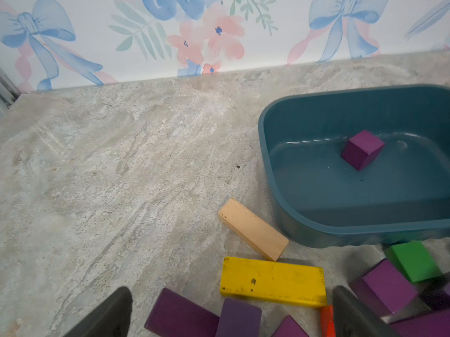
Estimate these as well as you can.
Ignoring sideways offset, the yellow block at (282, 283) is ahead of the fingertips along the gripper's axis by six centimetres.
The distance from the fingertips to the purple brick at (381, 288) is fourteen centimetres.
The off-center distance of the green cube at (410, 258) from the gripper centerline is sixteen centimetres to the right.
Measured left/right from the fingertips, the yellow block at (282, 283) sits four centimetres to the right.
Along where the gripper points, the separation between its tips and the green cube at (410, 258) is seven centimetres.
